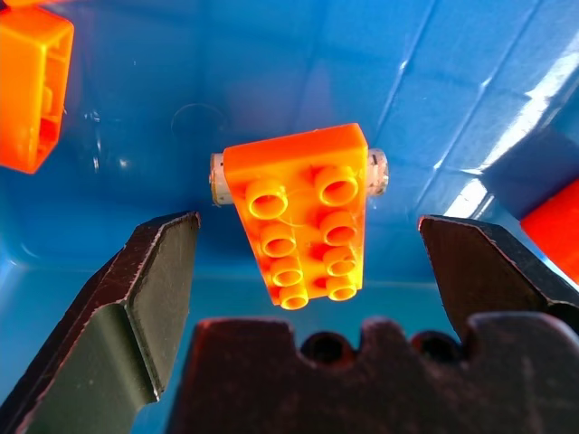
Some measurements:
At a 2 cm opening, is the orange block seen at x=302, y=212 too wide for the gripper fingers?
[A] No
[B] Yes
[B] Yes
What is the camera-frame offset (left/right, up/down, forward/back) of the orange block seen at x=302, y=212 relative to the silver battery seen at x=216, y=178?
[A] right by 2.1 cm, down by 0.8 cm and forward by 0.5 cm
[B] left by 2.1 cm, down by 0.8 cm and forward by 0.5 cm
[A] right by 2.1 cm, down by 0.8 cm and forward by 0.5 cm
